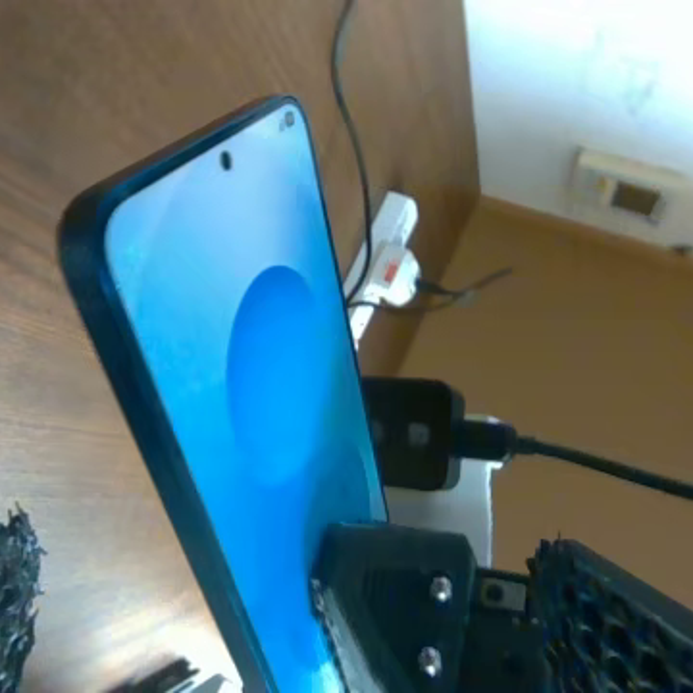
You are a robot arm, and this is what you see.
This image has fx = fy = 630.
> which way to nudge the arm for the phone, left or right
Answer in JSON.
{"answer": "left"}
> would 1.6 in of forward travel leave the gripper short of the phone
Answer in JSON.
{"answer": false}
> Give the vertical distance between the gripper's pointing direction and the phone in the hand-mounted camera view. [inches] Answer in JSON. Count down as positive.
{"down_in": -1.6}
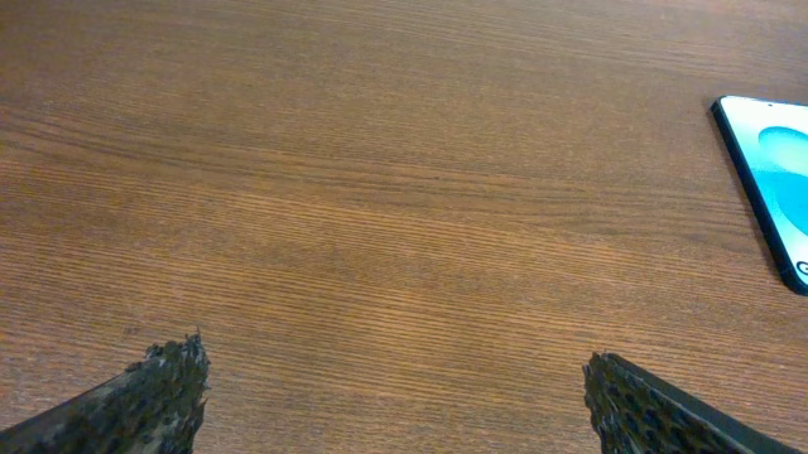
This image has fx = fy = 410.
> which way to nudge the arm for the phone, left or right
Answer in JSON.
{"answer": "right"}
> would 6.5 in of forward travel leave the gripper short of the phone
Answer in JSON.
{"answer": true}
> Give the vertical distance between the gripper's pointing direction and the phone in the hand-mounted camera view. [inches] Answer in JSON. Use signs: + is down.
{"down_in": -0.5}
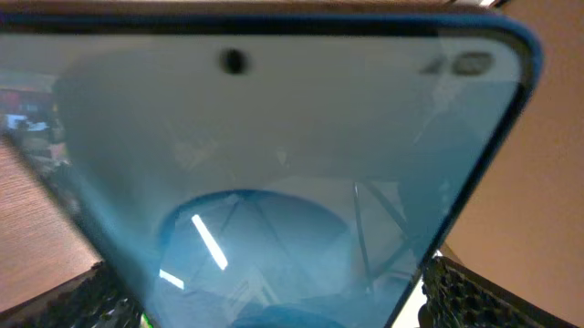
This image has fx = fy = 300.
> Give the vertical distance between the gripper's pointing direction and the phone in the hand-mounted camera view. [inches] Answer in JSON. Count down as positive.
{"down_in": -1.9}
